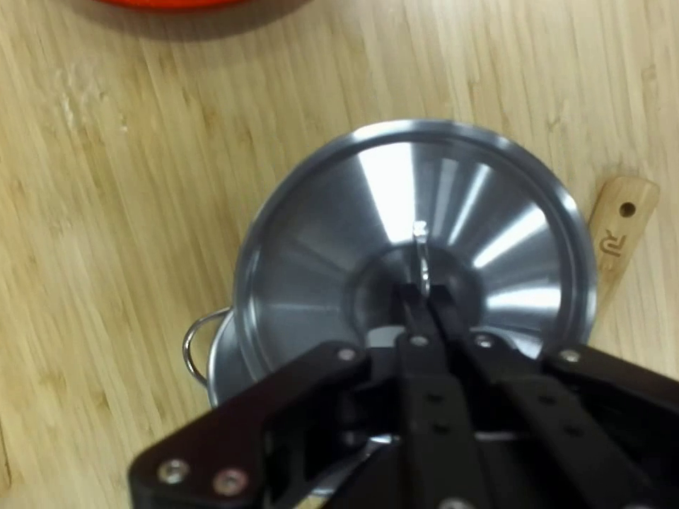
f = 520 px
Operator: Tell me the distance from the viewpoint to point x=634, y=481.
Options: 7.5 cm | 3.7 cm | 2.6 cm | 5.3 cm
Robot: 7.5 cm
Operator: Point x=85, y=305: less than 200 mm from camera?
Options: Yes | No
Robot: No
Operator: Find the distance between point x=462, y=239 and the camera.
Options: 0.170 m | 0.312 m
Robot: 0.170 m
